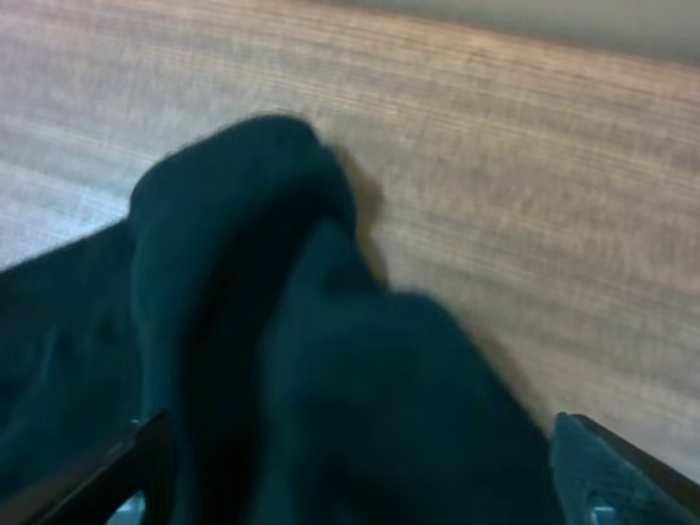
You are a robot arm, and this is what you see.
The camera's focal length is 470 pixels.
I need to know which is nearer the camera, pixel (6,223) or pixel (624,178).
pixel (624,178)

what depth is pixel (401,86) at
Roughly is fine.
159 millimeters

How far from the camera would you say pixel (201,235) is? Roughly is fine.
136 millimeters

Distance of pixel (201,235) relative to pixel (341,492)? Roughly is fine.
80 millimeters

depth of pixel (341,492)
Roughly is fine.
125 millimeters

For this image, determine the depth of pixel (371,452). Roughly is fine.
126 millimeters

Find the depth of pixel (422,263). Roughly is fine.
139 millimeters

